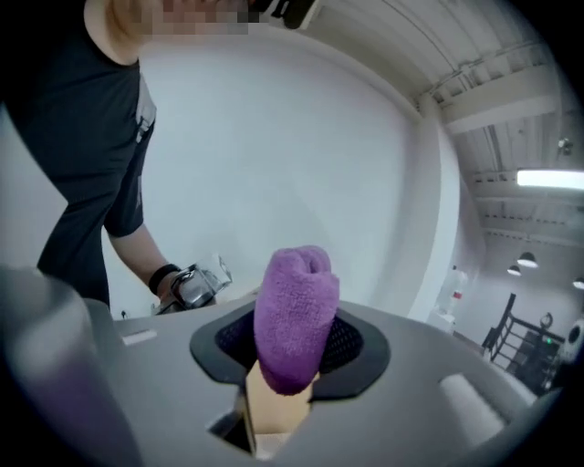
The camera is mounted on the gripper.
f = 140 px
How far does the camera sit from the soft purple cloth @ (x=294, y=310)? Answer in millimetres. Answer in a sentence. In camera coordinates, the soft purple cloth @ (x=294, y=310) has a depth of 61 mm.
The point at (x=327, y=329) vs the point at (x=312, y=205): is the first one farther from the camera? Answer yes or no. no
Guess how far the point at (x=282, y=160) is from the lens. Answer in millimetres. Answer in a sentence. The camera is separated from the point at (x=282, y=160) by 690 mm.
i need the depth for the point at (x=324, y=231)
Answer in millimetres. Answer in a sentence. The photo places the point at (x=324, y=231) at a depth of 782 mm.
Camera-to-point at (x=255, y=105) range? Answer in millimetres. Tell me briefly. The depth at the point at (x=255, y=105) is 619 mm.
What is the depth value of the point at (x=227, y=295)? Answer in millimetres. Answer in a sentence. Looking through the camera, the point at (x=227, y=295) is about 683 mm away.
